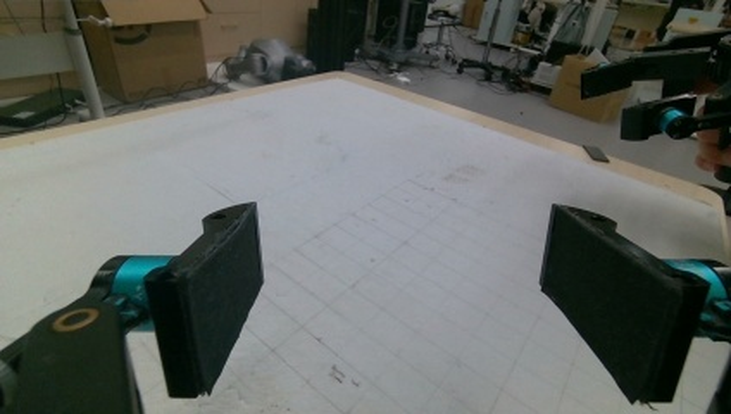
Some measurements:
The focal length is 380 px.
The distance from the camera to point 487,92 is 10.0 feet.
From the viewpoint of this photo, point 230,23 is 8.9 feet away.
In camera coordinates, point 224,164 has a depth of 1.1 feet.
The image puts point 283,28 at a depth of 10.1 feet.
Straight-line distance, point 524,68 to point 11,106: 12.0 feet.
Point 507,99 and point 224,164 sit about 9.9 feet from each other.
